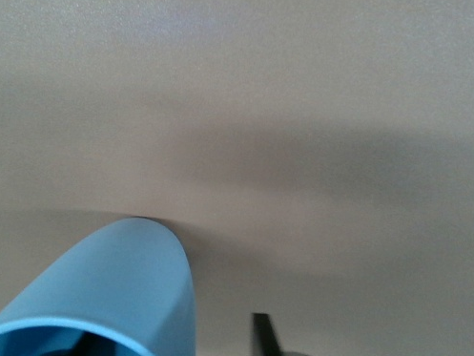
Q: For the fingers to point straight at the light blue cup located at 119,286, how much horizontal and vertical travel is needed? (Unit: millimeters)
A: left by 20 millimeters; up by 34 millimeters
